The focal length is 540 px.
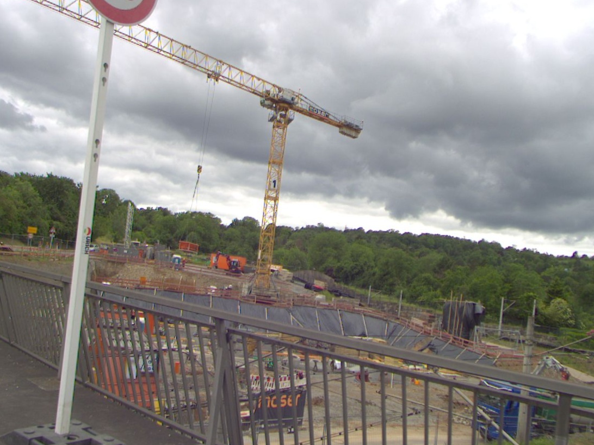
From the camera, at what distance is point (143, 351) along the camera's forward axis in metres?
25.0

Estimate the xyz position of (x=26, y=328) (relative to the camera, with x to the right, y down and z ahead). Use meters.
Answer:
(-3.32, 1.24, 6.32)

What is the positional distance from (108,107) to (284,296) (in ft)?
252

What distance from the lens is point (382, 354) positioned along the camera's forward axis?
58459 mm

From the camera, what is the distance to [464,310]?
2497 inches

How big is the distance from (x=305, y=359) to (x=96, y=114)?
49086 millimetres

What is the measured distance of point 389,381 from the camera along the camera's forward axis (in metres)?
43.7

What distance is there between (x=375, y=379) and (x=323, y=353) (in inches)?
498

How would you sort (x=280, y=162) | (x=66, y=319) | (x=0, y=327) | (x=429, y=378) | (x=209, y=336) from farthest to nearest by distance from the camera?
(x=280, y=162) → (x=209, y=336) → (x=429, y=378) → (x=0, y=327) → (x=66, y=319)

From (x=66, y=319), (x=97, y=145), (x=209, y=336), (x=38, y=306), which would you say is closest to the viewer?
(x=97, y=145)

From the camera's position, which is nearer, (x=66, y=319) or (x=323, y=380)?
(x=66, y=319)

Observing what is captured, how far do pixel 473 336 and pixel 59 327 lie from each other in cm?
6305

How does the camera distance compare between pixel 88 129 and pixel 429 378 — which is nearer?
pixel 88 129

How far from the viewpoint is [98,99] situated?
316cm

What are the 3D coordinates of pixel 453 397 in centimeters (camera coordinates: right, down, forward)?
(1158, 1262, 3991)

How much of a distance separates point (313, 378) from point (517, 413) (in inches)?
613

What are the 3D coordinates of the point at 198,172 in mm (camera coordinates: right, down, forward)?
(-12817, -6099, 69033)

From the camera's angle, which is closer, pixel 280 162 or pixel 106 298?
pixel 106 298

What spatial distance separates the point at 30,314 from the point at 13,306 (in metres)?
0.60

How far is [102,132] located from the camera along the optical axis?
317cm

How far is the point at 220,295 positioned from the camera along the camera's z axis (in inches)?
2737

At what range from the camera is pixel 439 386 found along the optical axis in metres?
45.7

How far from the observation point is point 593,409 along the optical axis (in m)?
32.0
